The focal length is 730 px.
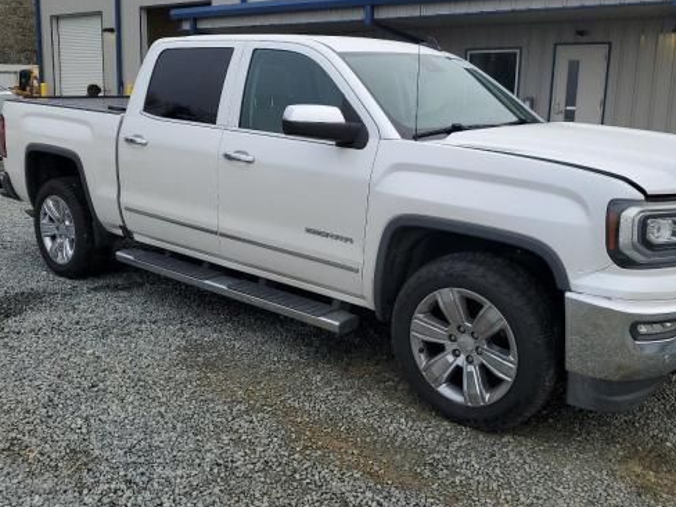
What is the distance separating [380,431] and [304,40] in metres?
2.32

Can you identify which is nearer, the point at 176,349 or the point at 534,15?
the point at 176,349

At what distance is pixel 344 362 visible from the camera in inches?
179

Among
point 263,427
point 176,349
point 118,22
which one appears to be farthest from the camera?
point 118,22

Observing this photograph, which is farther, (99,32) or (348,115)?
(99,32)

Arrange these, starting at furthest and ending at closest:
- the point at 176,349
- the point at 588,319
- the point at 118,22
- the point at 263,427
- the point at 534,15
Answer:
the point at 118,22, the point at 534,15, the point at 176,349, the point at 263,427, the point at 588,319

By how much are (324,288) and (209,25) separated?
14.5 metres

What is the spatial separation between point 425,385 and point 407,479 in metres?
0.63

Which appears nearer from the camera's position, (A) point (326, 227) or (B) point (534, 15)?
(A) point (326, 227)

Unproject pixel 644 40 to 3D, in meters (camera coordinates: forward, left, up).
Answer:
(12.05, -5.18, 3.59)

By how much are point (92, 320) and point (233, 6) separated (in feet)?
39.9

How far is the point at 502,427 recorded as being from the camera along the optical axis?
3556 millimetres

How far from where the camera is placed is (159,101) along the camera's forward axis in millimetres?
5193

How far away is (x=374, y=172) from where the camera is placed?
3816 mm

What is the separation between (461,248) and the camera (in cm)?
380

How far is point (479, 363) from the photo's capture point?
357 centimetres

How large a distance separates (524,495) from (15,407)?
8.49ft

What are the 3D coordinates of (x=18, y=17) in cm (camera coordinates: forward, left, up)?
(5359, 2300, 1706)

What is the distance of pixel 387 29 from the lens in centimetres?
1428

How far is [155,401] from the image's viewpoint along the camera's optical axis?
398 centimetres

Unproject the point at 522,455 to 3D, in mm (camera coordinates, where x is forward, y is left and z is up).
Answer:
(3445, -869, -946)

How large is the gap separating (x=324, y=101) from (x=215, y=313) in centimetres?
195

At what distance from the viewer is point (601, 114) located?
12858mm
